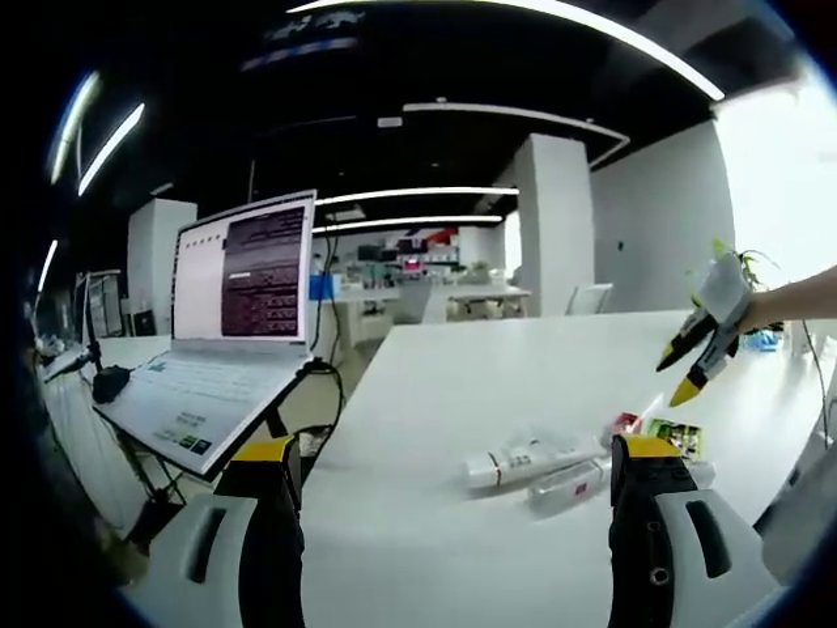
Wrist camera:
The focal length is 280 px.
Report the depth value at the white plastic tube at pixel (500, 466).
0.269m

